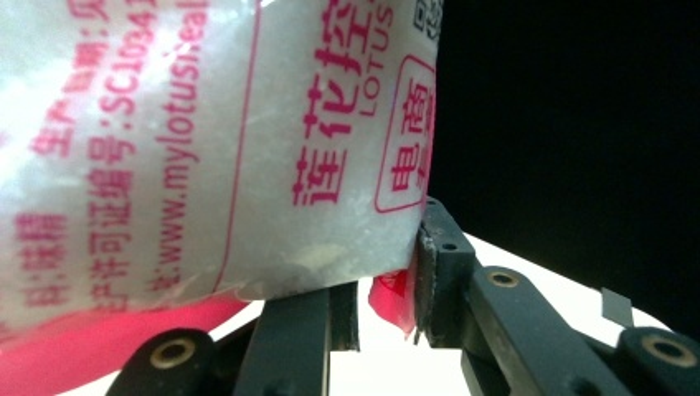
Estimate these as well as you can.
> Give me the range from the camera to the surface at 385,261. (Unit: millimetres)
~78mm
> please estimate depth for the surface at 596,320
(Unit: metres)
~0.260m
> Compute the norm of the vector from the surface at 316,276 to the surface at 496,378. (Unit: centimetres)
~4.1cm
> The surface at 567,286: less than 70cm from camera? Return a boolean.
true
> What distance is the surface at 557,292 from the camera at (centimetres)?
~28.2cm
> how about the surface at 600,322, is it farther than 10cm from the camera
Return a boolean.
true
